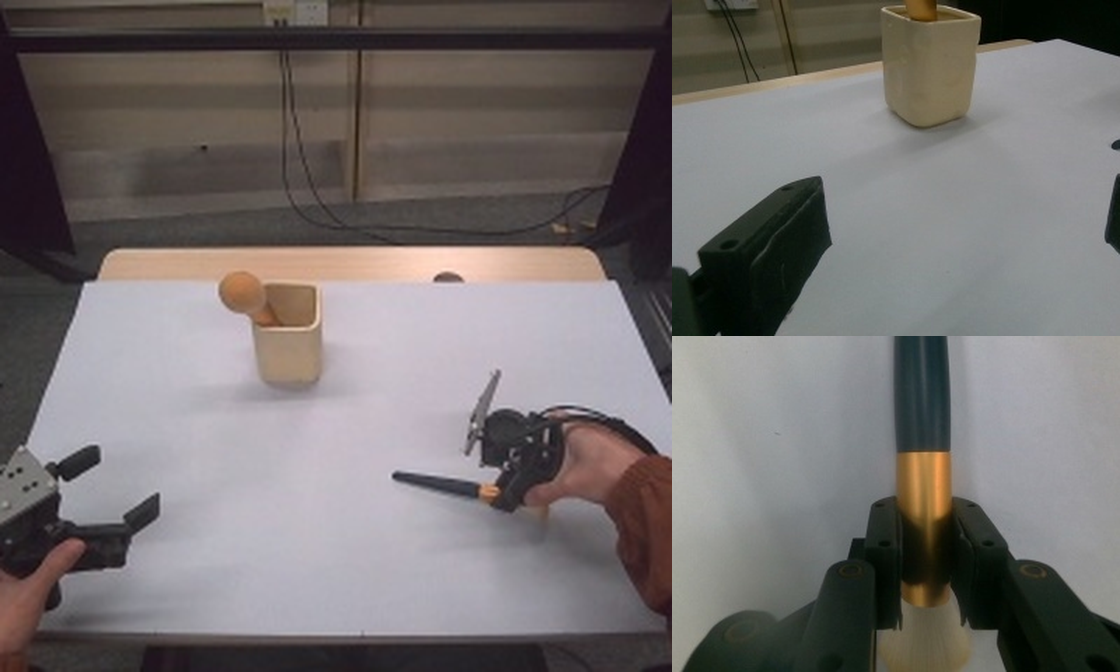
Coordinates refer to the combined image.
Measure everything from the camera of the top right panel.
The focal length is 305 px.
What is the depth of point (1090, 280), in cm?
19.1
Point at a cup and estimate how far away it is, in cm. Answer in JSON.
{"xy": [931, 63], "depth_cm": 28.4}
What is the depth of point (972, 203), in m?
0.242
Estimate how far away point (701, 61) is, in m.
1.144
